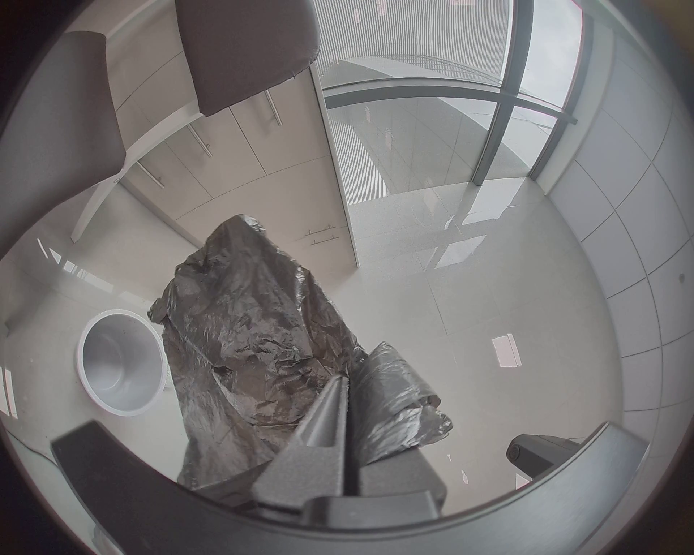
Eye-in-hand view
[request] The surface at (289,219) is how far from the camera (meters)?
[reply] 0.743 meters.
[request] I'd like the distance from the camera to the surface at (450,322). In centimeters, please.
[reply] 100.7 centimeters.
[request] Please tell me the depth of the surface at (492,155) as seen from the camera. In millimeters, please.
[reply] 1119 millimeters.
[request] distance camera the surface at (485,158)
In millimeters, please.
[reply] 1160 millimeters.
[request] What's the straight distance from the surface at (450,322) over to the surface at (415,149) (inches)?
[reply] 45.3 inches.
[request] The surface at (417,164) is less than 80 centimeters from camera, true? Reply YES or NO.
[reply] NO.
